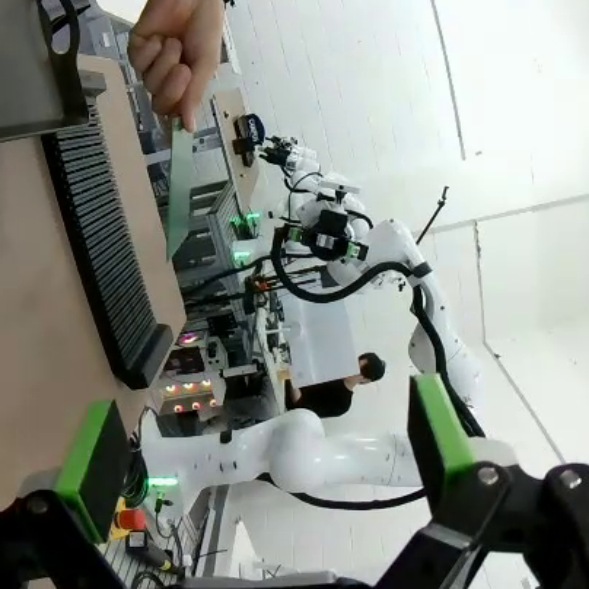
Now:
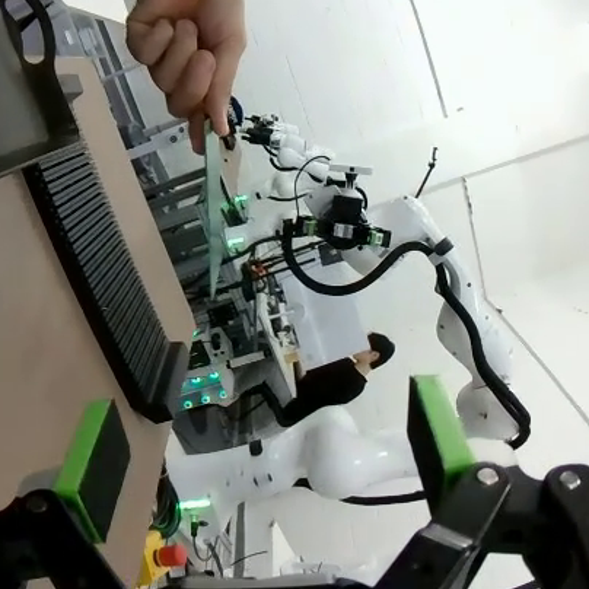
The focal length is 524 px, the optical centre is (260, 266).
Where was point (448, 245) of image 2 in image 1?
[427, 269]
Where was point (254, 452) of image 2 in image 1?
[223, 440]
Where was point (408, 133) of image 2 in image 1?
[425, 171]
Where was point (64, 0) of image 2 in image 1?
[100, 5]
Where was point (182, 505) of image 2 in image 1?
[151, 481]
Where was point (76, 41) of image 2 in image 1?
[112, 44]
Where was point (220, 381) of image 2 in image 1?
[212, 389]
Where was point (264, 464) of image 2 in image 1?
[231, 452]
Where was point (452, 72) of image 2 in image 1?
[474, 115]
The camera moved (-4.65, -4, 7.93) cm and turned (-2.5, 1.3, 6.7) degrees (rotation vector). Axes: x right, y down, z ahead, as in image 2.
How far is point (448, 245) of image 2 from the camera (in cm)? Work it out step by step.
In image 1: (427, 269)
Lens distortion: too large to triangulate
Depth ≈ 95.2 cm
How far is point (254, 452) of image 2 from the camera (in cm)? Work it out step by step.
In image 1: (223, 440)
Lens distortion: too large to triangulate
Depth ≈ 98.1 cm
